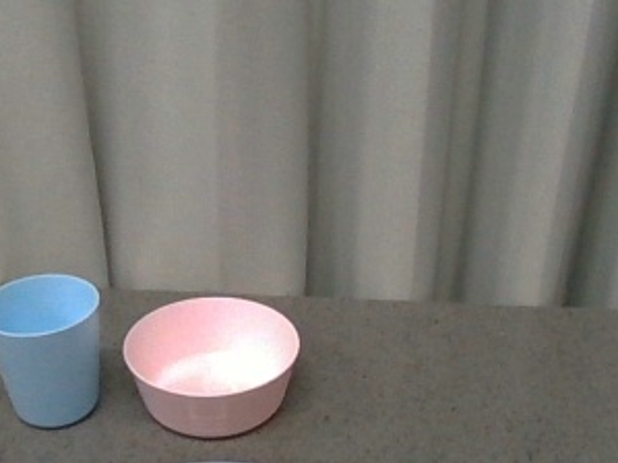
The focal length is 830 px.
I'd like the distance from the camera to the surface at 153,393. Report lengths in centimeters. about 52.3 cm
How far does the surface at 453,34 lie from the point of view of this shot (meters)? about 0.627 m
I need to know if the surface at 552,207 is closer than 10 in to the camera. no
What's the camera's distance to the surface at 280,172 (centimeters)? about 66.7 cm
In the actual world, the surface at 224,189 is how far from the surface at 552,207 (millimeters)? about 265 mm
